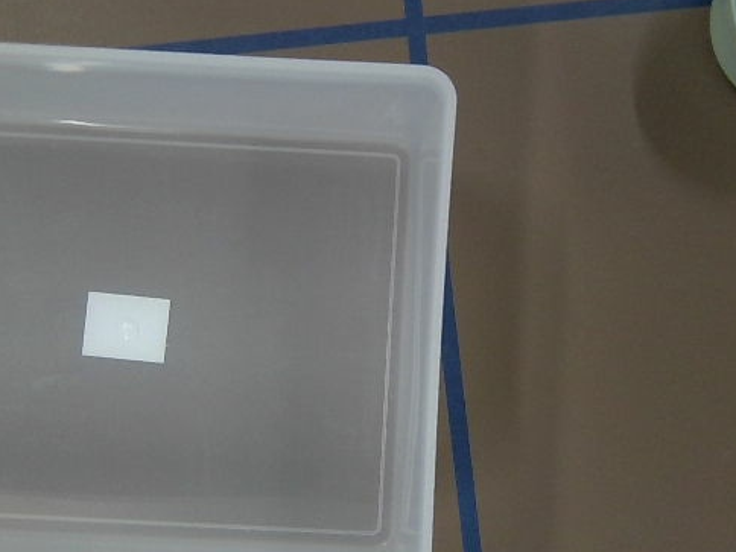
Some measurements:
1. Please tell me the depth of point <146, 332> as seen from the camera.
0.383 m.
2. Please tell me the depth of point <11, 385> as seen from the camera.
0.378 m.
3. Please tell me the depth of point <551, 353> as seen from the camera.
0.387 m.
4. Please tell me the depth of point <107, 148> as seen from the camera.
0.386 m.
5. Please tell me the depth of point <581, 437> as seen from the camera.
0.385 m.
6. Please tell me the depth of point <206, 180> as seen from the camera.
0.386 m.
